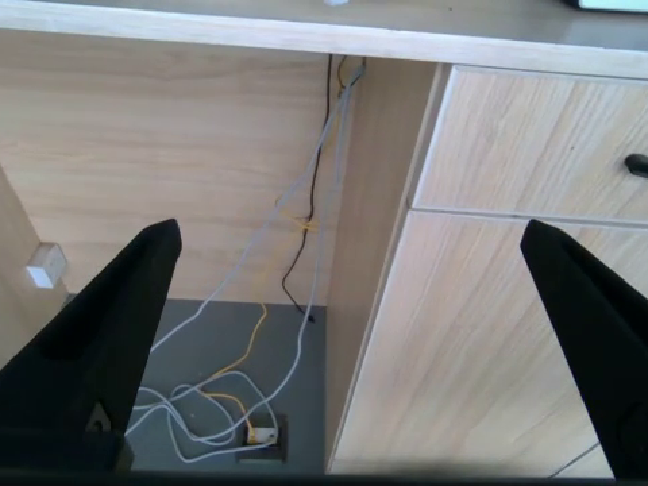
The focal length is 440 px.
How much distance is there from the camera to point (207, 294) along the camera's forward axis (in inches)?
55.31

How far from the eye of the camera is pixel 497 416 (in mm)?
679

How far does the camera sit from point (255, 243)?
123.3 cm

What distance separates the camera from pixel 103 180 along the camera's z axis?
110.2cm

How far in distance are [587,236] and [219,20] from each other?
0.329 m

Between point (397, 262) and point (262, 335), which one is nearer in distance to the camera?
point (397, 262)

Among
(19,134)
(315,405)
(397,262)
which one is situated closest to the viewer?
(397,262)

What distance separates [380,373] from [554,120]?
1.264ft

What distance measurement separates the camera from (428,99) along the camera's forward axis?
29.8 centimetres

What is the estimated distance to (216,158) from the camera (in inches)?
41.08

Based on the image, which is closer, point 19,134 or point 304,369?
point 19,134

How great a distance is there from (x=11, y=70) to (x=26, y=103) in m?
0.068

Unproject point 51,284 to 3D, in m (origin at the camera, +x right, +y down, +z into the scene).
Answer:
(-0.729, 0.113, 1.235)

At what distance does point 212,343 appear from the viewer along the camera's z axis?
52.02 inches

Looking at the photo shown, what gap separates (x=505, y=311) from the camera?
0.471 meters

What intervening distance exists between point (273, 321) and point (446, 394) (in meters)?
0.807

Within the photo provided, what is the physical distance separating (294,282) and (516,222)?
1.014m

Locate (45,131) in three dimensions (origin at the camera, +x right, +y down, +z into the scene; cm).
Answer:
(-60.9, -24.2, 101.5)

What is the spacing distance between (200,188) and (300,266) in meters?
0.359

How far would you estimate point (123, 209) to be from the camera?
1170 millimetres

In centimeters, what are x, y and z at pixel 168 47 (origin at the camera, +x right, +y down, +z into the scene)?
(-29.1, -36.3, 87.1)

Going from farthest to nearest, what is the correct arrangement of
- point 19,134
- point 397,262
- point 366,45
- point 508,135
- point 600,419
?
point 19,134 > point 397,262 > point 508,135 > point 366,45 > point 600,419
